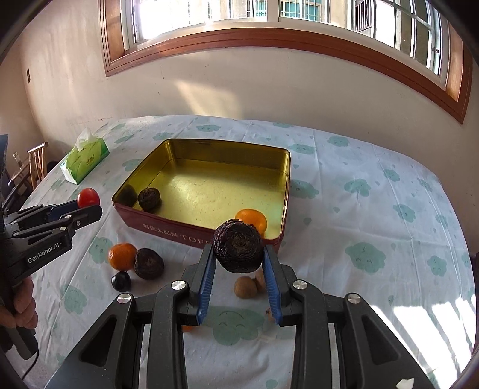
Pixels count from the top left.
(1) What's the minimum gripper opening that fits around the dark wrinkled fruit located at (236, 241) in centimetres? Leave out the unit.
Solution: 3.1
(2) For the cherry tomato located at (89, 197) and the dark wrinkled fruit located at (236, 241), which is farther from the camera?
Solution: cherry tomato
